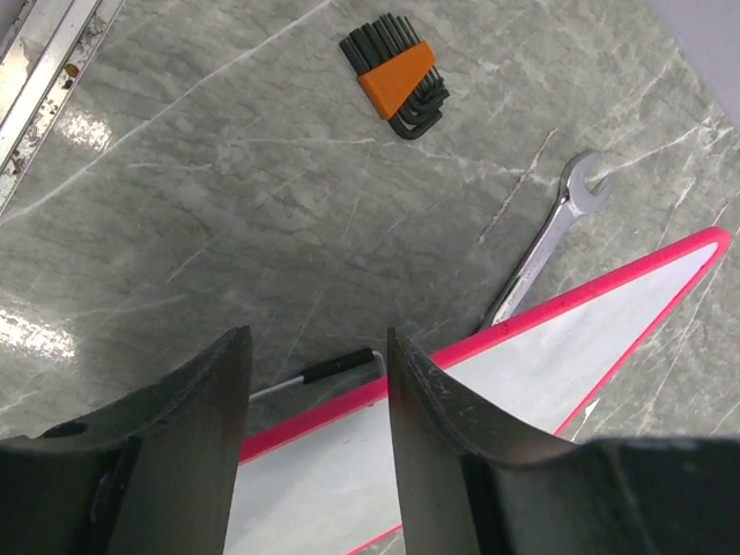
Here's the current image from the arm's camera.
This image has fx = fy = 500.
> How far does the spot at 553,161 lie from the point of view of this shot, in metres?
0.395m
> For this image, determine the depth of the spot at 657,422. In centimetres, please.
55.1cm
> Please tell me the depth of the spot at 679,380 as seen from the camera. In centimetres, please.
54.8cm
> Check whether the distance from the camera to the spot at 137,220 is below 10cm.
no
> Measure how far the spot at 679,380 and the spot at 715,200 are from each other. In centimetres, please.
19.2cm
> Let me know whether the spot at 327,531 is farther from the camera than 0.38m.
no
